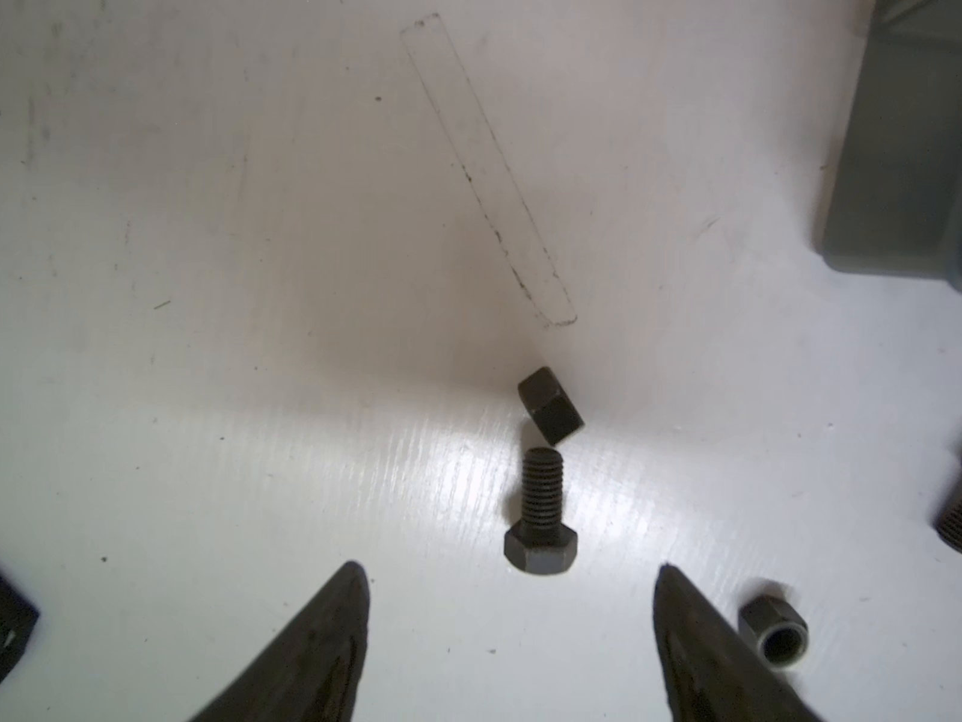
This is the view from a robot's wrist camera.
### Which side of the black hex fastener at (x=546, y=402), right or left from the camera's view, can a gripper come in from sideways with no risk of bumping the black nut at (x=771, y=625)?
Left

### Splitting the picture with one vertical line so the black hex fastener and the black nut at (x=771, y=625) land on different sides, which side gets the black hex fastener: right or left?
Left

